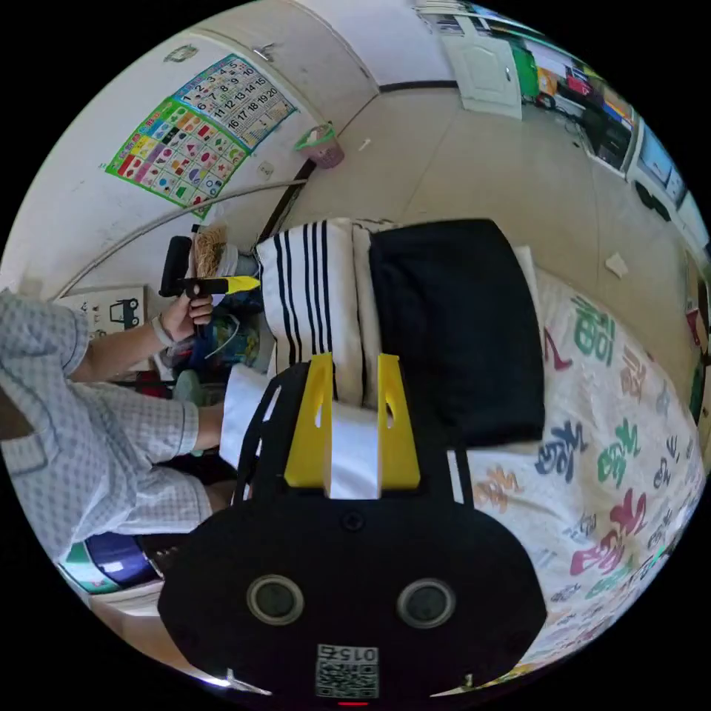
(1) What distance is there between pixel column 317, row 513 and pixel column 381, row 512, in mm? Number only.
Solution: 17
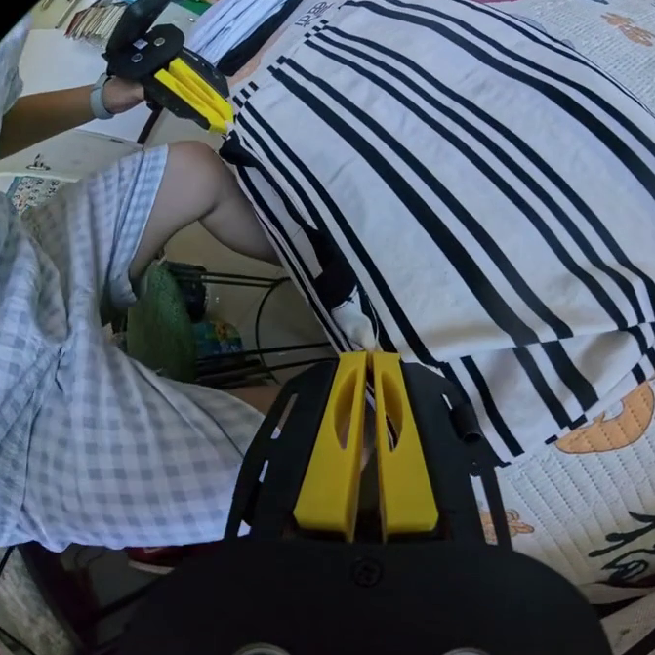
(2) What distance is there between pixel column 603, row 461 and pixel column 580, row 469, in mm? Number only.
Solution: 22
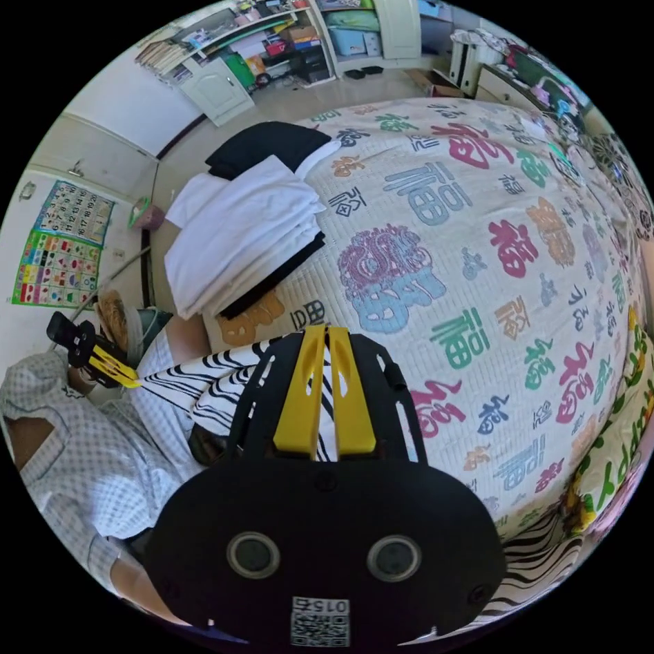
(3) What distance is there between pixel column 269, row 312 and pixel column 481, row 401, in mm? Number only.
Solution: 472
